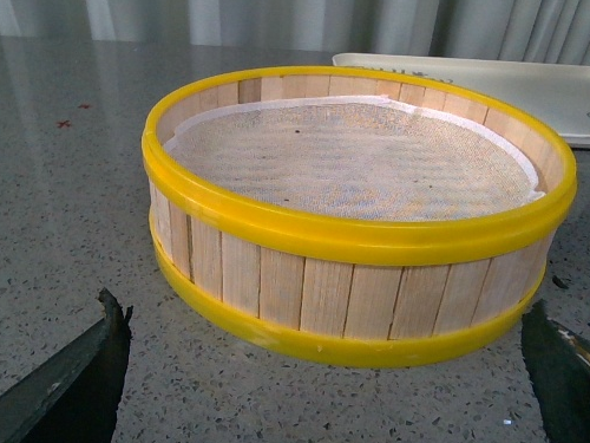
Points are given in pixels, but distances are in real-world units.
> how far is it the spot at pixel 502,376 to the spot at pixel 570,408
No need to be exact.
Around 5 inches.
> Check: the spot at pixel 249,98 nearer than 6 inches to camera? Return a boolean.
False
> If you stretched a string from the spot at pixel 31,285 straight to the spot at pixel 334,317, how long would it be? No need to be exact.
Around 6 inches.
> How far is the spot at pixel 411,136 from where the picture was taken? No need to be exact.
Around 13 inches.
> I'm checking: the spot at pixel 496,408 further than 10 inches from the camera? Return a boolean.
False
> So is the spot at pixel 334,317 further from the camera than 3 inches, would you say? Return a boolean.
True
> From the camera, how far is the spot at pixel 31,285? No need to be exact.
Around 9 inches.
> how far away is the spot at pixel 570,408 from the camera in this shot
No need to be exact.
Around 3 inches.
